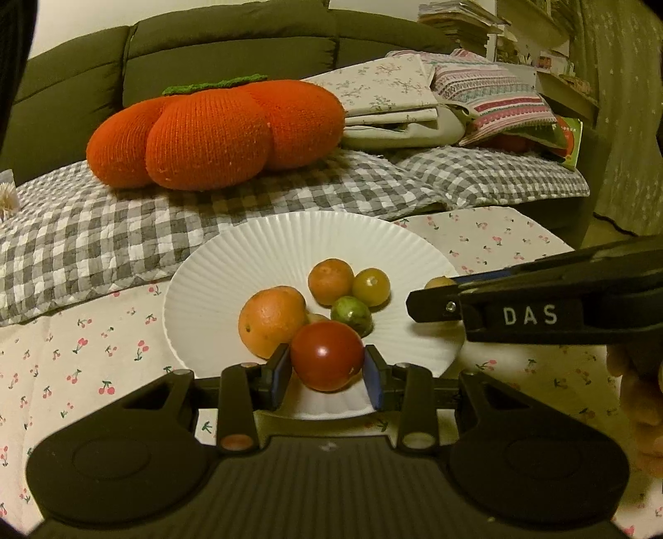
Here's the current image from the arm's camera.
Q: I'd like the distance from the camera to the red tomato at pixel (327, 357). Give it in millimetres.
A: 135
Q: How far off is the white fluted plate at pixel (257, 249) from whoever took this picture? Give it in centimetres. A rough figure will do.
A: 27
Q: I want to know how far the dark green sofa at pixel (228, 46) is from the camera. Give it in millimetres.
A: 596
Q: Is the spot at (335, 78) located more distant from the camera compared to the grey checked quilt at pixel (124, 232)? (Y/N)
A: Y
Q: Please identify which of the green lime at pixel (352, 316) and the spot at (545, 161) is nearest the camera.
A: green lime at pixel (352, 316)
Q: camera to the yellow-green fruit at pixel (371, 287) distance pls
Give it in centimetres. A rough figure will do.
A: 22
